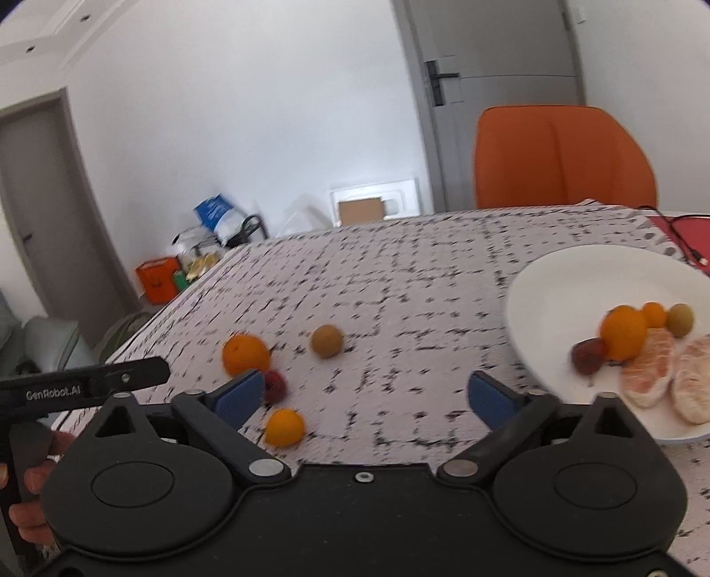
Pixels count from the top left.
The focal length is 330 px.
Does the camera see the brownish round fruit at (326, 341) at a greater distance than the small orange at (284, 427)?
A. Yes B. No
A

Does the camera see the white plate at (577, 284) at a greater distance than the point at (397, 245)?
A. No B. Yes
A

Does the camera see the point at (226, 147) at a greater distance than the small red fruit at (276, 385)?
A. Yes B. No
A

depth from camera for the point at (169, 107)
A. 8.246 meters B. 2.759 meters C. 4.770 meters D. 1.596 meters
D

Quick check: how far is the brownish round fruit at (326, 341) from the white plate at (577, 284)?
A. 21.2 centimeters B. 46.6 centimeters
A

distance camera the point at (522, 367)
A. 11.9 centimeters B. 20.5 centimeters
B

